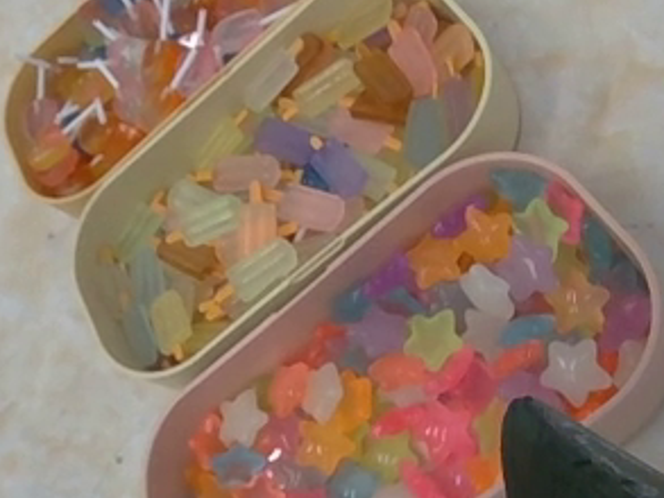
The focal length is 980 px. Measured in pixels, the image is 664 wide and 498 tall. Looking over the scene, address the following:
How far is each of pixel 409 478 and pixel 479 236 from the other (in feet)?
0.283

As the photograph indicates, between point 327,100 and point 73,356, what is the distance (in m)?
0.170

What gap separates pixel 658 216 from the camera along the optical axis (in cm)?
34.5

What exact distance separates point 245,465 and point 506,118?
158 mm

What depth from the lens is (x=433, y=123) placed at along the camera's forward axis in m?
0.364

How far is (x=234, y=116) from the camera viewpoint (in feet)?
1.357

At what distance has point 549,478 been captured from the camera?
0.128 m

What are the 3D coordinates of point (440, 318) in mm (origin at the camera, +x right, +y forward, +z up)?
(36, 338, -24)

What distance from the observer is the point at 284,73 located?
15.85 inches

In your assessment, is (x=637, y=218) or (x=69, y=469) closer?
(x=637, y=218)

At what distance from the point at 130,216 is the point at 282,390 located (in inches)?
4.58

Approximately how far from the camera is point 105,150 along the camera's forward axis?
0.442 m

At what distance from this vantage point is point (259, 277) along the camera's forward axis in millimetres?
373

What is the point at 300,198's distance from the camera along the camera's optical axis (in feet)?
1.259

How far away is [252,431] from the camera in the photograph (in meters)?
0.361

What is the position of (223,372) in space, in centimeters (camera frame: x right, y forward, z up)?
(-4.1, 35.9, -4.6)

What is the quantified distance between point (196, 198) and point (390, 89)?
0.304ft

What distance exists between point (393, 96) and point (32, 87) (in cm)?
19.6

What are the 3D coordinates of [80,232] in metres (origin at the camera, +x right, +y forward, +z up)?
(-0.108, 0.414, 0.007)
